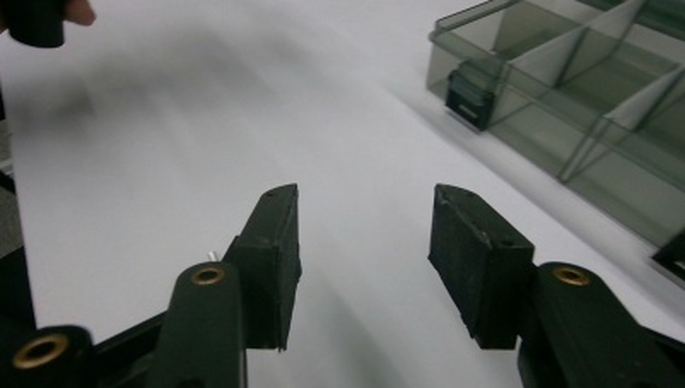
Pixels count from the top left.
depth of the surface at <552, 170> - 182 millimetres
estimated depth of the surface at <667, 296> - 147 millimetres
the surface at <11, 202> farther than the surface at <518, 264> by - 911 millimetres
